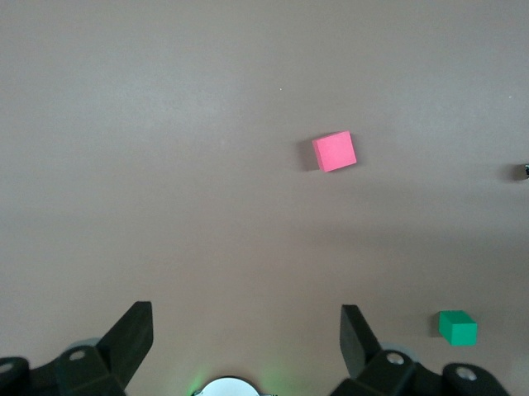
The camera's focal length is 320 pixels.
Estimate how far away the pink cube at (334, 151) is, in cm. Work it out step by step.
True size ≈ 6.4 cm
Endpoints: (317, 156), (352, 146)
Apparent size = √((352 − 317)² + (156 − 146)²) = 36 px
Depth = focal length × true size / apparent size = 320 × 6.4 / 36 = 56.9 cm
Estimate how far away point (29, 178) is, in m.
0.651
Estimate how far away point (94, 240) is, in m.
0.674
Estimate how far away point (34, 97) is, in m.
0.620
